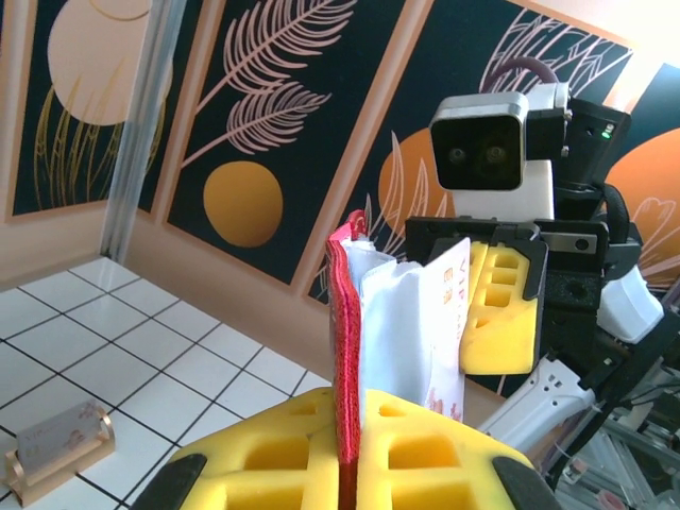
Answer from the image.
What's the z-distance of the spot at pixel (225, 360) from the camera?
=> approximately 76.1 cm
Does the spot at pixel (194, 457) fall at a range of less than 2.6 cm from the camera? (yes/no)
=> no
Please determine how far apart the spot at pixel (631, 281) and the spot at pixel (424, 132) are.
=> approximately 42.6 cm
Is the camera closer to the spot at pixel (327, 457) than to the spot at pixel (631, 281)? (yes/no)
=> yes
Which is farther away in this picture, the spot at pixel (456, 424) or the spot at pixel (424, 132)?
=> the spot at pixel (424, 132)
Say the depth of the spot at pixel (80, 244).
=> approximately 87.2 cm
